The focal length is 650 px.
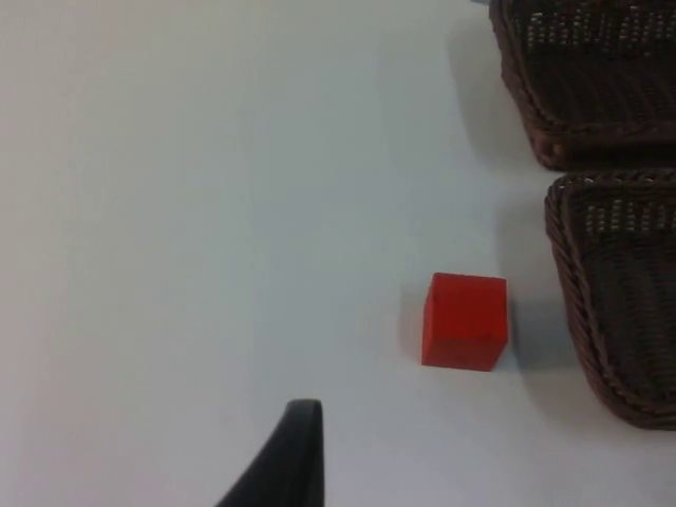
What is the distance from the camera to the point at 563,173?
0.55m

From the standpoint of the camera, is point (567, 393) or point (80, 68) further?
point (80, 68)

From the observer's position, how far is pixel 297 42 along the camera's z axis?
0.64 meters

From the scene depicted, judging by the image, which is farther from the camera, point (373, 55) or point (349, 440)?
point (373, 55)

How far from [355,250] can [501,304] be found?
0.425ft

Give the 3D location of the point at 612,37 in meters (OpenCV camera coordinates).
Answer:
(0.253, -0.214, 0.613)

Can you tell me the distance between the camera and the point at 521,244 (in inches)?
20.21

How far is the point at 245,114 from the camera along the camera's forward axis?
0.59 m

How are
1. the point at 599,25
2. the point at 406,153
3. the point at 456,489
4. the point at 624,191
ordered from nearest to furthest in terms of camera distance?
the point at 456,489
the point at 624,191
the point at 406,153
the point at 599,25

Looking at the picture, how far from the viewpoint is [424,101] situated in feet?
1.97

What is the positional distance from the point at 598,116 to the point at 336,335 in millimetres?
309

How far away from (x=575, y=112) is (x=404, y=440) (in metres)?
0.33

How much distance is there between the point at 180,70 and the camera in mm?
616

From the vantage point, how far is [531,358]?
0.46m

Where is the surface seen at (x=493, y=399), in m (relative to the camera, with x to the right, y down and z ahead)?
(0.103, 0.091, 0.441)

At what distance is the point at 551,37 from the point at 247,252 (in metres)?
0.35

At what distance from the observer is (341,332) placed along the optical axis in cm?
46.6

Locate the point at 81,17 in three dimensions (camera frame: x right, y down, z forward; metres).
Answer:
(-0.261, -0.248, 0.655)

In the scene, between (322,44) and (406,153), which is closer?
(406,153)

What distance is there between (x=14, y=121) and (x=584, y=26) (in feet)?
1.71

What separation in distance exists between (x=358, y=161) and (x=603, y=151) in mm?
196

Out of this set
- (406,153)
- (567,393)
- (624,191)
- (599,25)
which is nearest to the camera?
(567,393)

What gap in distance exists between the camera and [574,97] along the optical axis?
583 mm
